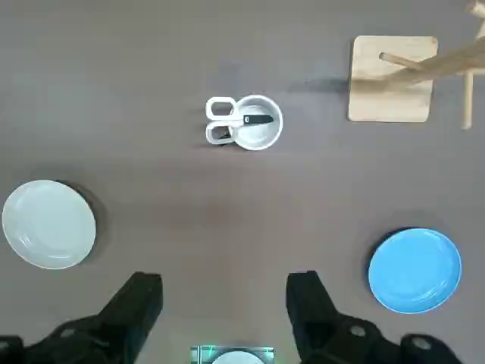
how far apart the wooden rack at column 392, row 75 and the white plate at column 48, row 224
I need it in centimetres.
My estimate is 78.0cm.
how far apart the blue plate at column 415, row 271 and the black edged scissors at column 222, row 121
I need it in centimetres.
My estimate is 53.1cm.
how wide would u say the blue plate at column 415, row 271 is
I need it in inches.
Around 7.9in across.
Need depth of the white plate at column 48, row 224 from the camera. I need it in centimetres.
That's 64.2cm.
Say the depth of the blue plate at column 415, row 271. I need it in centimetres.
The camera is 64.1cm from the blue plate at column 415, row 271.
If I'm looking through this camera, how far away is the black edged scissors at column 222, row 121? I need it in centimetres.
Close to 49.1cm.
